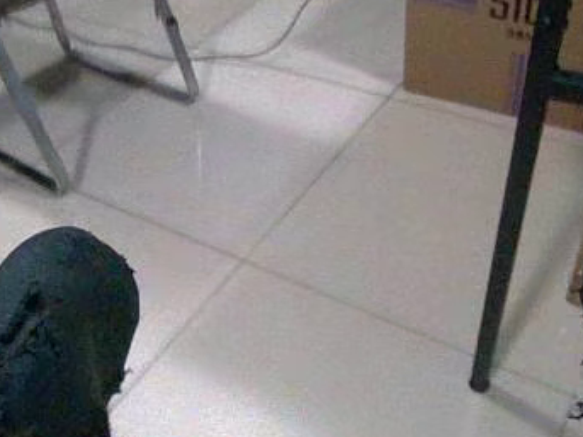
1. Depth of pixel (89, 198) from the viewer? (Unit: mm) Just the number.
1317
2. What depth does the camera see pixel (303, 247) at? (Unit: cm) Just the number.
115.1
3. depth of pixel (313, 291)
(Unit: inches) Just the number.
42.5
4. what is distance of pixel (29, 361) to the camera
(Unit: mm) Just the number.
69
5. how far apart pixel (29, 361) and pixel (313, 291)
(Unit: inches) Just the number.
40.0
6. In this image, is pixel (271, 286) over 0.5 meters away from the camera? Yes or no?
yes
